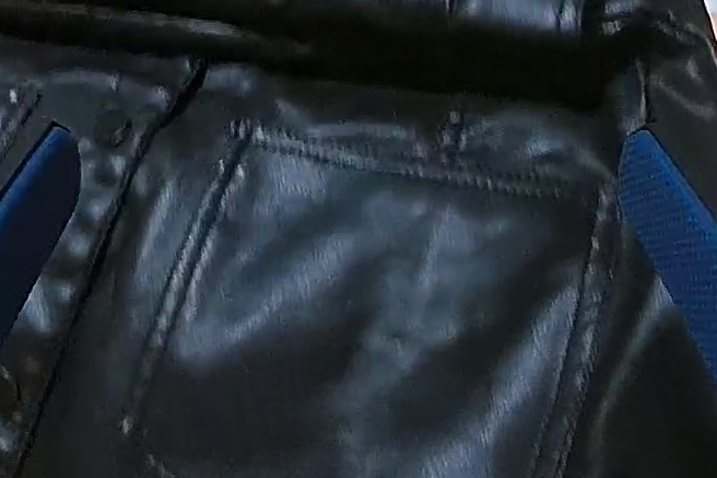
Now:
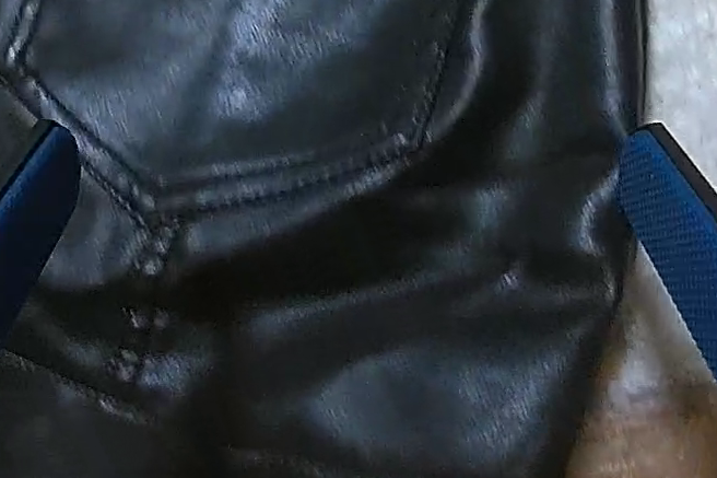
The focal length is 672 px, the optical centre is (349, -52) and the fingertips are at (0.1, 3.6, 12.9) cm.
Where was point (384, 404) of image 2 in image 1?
out of view
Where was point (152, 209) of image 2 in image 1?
out of view
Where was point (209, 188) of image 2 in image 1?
out of view
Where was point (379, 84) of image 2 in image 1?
out of view
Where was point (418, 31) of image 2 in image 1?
[538, 439]
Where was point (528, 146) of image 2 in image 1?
out of view
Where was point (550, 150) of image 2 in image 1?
out of view
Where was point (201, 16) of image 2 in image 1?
[323, 410]
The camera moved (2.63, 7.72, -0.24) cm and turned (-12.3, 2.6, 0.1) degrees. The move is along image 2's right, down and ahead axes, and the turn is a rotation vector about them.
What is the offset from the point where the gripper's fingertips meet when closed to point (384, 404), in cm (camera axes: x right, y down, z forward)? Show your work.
In image 1: out of view, so can't triangulate
Depth ≈ 11.7 cm
Right of the camera ≈ 0.7 cm
Down from the camera ≈ 9.5 cm
Offset = (right, down, depth) - fingertips = (0.7, 9.5, 11.7) - (0.1, 3.6, 12.9) = (0.6, 5.9, -1.2) cm
Would the fingertips close on that exact spot? no
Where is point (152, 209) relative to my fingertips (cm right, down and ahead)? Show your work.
In image 1: out of view, so can't triangulate
Depth ≈ 15.3 cm
Right of the camera ≈ -4.9 cm
Down from the camera ≈ 6.5 cm
Offset = (right, down, depth) - fingertips = (-4.9, 6.5, 15.3) - (0.1, 3.6, 12.9) = (-5.0, 2.9, 2.4) cm
Would the fingertips close on that exact spot? no
